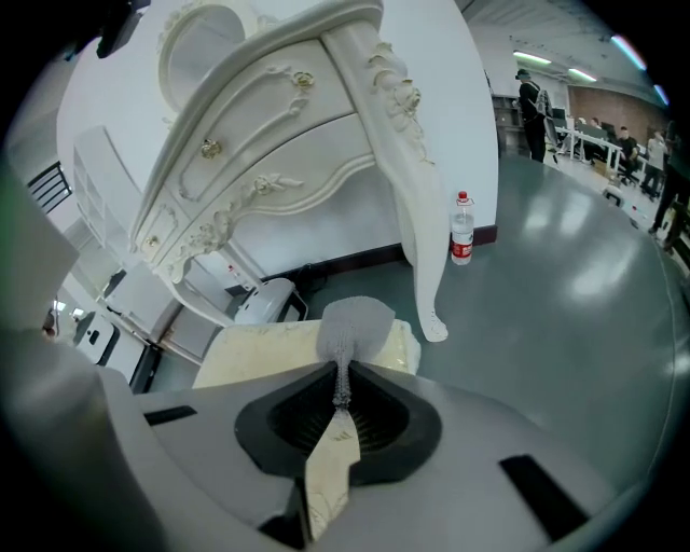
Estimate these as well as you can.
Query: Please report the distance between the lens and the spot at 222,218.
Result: 0.261 m.
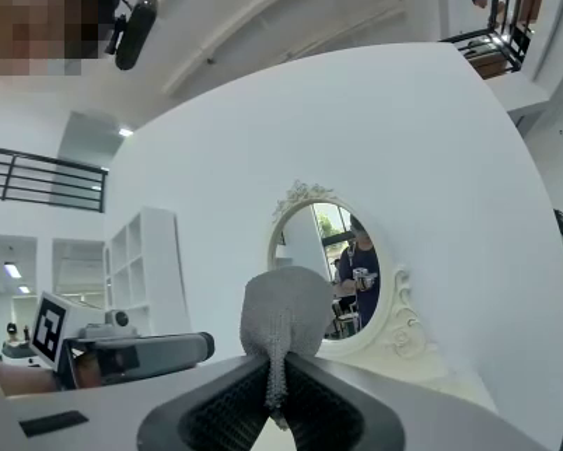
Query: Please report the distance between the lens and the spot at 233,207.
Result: 1.081 m.
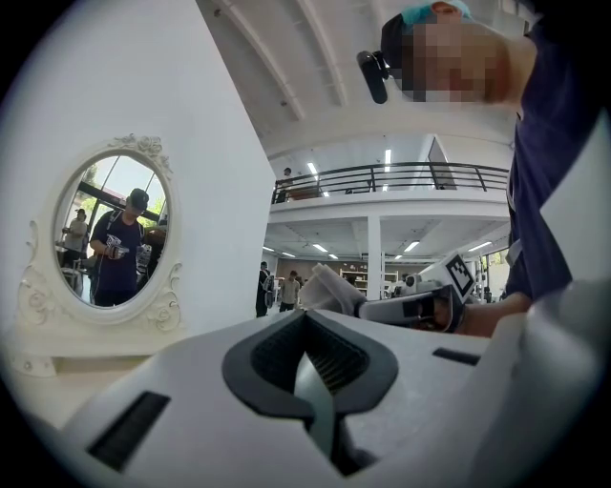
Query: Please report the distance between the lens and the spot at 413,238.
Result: 3.540 m.
